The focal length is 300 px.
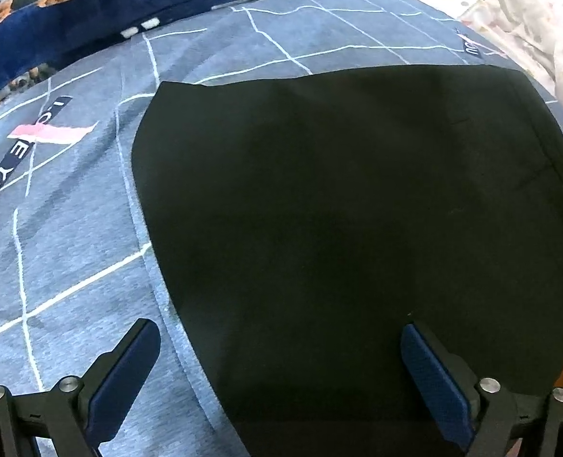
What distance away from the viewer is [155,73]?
216 mm

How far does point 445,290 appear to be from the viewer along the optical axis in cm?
11.3

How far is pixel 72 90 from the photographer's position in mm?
209

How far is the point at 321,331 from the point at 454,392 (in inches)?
2.30

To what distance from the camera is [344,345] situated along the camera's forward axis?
4.20 inches

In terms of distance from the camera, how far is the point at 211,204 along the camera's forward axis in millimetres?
137

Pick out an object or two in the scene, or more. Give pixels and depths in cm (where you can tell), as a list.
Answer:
- blue-grey bedsheet (38,271): 12.8 cm
- pale floral cloth (536,22)

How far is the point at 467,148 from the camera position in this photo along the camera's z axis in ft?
0.467

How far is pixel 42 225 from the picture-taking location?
0.142 meters

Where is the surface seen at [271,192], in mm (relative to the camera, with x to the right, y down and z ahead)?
(-5, -17, 135)

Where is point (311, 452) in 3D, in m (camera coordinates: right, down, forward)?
(0.012, 0.084, 0.087)

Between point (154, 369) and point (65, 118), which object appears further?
point (65, 118)

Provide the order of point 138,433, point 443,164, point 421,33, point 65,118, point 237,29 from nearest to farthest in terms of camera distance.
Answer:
point 138,433 → point 443,164 → point 65,118 → point 237,29 → point 421,33

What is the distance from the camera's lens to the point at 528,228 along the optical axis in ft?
0.411

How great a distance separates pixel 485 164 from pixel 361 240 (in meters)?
0.096

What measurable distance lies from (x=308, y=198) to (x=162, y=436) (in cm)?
12.8

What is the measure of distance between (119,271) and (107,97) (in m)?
0.165

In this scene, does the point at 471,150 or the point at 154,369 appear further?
the point at 471,150
